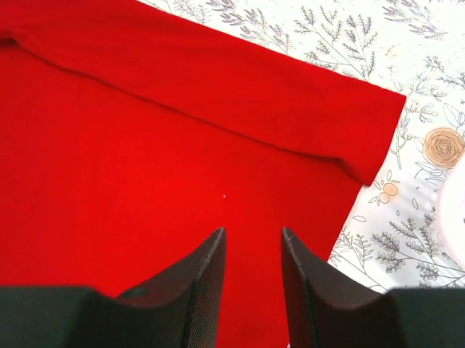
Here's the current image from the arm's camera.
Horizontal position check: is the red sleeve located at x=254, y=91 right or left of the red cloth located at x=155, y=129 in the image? Right.
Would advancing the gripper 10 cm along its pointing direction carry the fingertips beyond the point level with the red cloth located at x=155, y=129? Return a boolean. False
